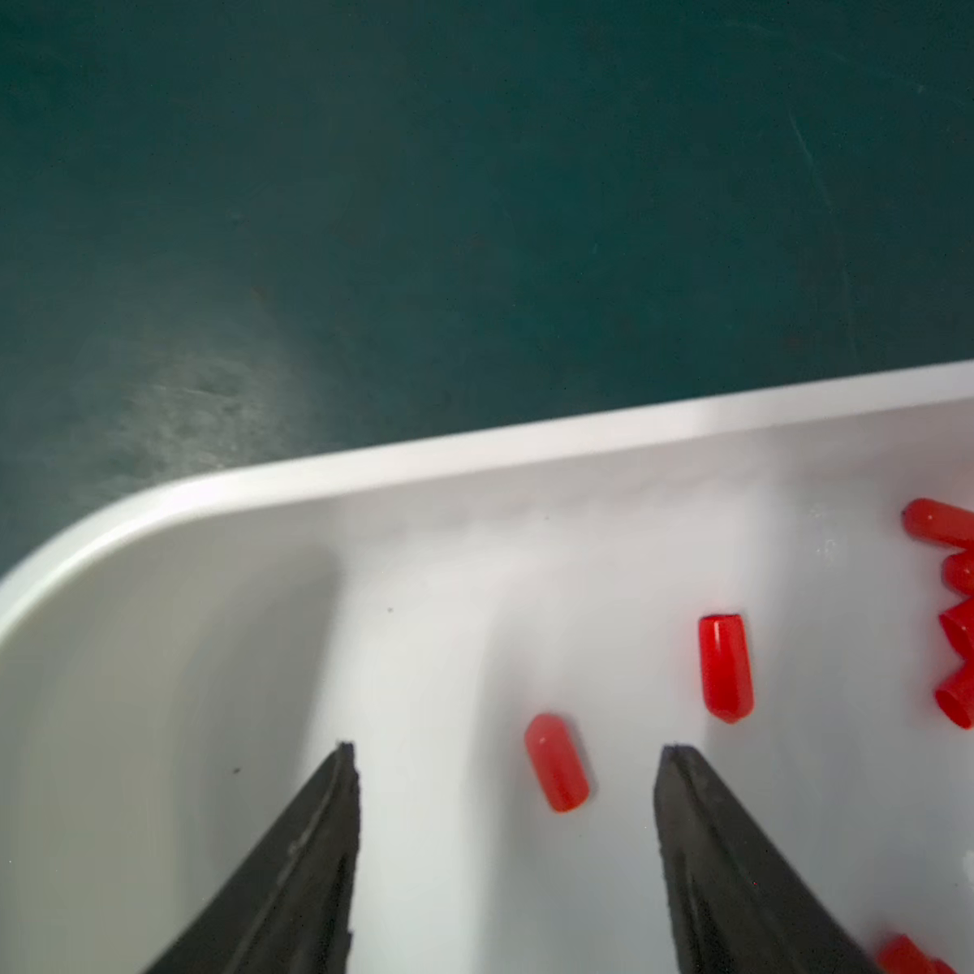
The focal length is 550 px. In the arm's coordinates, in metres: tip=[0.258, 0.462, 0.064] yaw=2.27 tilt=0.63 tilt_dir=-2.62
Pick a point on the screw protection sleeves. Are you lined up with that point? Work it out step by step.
Screw protection sleeves: pixel (556, 763)
Spot straight below the gripper: (474, 712)
Error right in the picture ≈ 0.020 m
Error up in the picture ≈ -0.012 m
Picture right, in the arm's axes = (cos(yaw), sin(yaw)) = (cos(2.27), sin(2.27)) = (-0.644, 0.765)
Picture up, in the arm's axes = (-sin(yaw), cos(yaw)) = (-0.765, -0.644)
Move = error right × picture right + error up × picture up = 0.020 × (-0.644, 0.765) + (-0.012) × (-0.765, -0.644) = (-0.004, 0.023) m
New position = tip + move = (0.258, 0.462) + (-0.004, 0.023) = (0.254, 0.485) m
Length of the move = √((-0.004)² + 0.023²) = 0.023 m
Lined up (within 0.02 m)? 0.023 ≥ 0.02, so no
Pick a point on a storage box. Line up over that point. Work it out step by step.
Storage box: pixel (464, 455)
Spot straight below the gripper: (474, 712)
Error right in the picture ≈ -0.008 m
Error up in the picture ≈ 0.053 m
Picture right, in the arm's axes = (cos(yaw), sin(yaw)) = (cos(2.27), sin(2.27)) = (-0.644, 0.765)
Picture up, in the arm's axes = (-sin(yaw), cos(yaw)) = (-0.765, -0.644)
Move = error right × picture right + error up × picture up = -0.008 × (-0.644, 0.765) + 0.053 × (-0.765, -0.644) = (-0.035, -0.040) m
New position = tip + move = (0.258, 0.462) + (-0.035, -0.040) = (0.223, 0.422) m
Length of the move = √((-0.035)² + (-0.040)²) = 0.053 m
Lined up before moving (within 0.02 m)? 0.053 ≥ 0.02, so no
